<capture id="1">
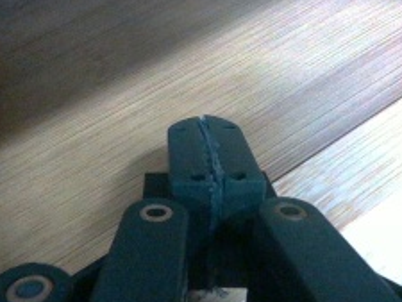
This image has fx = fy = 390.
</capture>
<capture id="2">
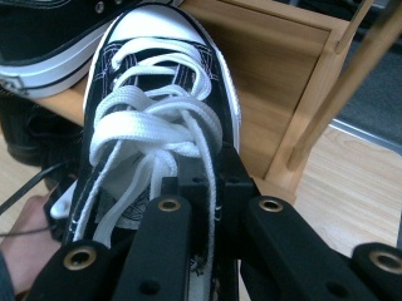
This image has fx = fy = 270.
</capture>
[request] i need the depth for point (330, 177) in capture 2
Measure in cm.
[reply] 40.4
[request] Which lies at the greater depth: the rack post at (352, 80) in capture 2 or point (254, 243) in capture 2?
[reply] rack post at (352, 80) in capture 2
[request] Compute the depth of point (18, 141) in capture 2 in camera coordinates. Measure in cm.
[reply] 33.1
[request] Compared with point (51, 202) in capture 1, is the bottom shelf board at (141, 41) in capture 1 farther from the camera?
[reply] Yes.
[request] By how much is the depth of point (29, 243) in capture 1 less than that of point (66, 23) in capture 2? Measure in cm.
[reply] 8.2
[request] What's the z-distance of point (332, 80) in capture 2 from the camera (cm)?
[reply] 23.3
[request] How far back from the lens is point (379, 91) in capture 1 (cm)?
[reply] 12.9
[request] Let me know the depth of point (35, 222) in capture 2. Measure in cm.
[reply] 25.9
